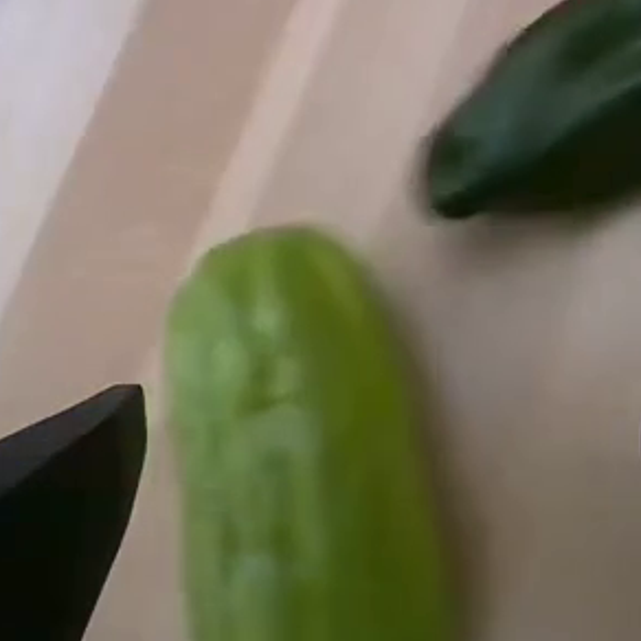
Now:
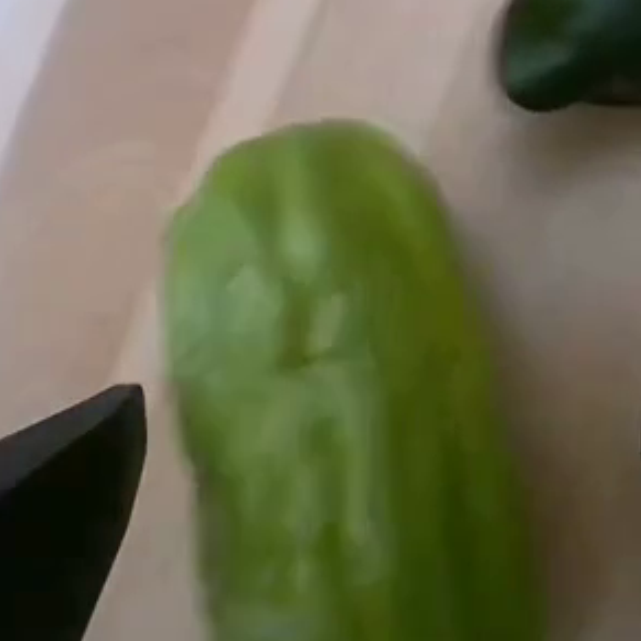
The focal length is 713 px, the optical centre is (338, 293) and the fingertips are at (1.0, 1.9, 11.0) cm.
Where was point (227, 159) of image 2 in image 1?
[214, 252]
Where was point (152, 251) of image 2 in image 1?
[158, 314]
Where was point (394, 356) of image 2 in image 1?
[332, 405]
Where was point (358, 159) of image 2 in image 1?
[313, 253]
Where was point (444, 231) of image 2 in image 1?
[377, 310]
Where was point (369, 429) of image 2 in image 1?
[313, 458]
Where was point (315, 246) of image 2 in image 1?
[278, 317]
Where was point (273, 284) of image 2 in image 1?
[244, 351]
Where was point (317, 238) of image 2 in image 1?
[280, 311]
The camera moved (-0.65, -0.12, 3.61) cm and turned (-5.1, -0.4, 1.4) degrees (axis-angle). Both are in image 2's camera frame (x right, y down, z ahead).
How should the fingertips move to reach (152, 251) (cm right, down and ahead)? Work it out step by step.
Match in image 1: (158, 314)
Lens distortion: small
With the camera's turn undone = (158, 314) rotated by (5.1, 0.4, -1.4) degrees = (163, 255)
Disparity in x = 163 - 152 = 11 px
Pixels from centre = 163 - 338 = -175 px
Depth = (focal length * move right - pixels from centre * move ahead) / disparity = (713 * (-0.65) - (-175) * 3.61) / 11 = (-463.45 - (-631.75)) / 11 = 168.3 / 11 = 15.3 cm
Right of the camera = (x - centre x) * depth / focal length = (152 - 338) * 15.3 / 713 = -4.0 cm
Down from the camera = (y - centre y) * depth / focal length = (251 - 293) * 15.3 / 713 = -0.9 cm
From the fingertips = (right, down, depth) - fingertips = (-4.0, -0.9, 15.3) - (1.0, 1.9, 11.0) = (-5.0, -2.8, 4.3) cm
If I closed now, would that point be between the fingertips? no
